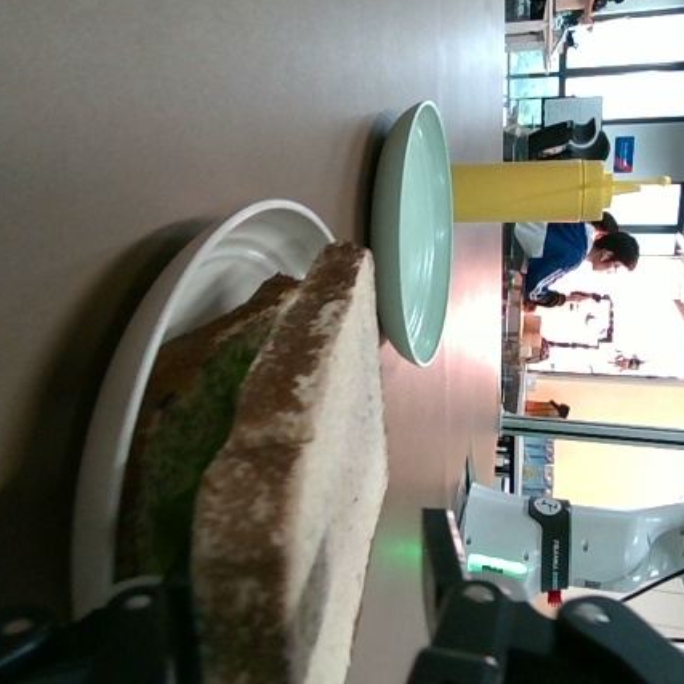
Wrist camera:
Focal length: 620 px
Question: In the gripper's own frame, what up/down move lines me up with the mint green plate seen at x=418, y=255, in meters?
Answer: up 0.073 m

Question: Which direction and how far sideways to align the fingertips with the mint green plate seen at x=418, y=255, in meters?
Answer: right 0.053 m

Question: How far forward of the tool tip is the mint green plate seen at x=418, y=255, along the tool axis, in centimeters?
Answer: 38.2 cm

